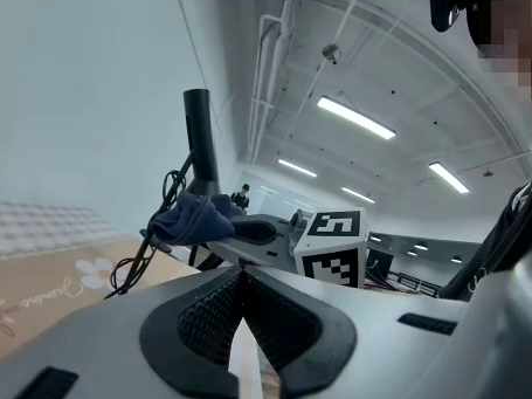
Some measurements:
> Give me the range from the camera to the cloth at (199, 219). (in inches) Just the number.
8.1
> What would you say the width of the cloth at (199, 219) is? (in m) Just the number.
0.059
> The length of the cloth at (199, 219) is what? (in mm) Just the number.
93
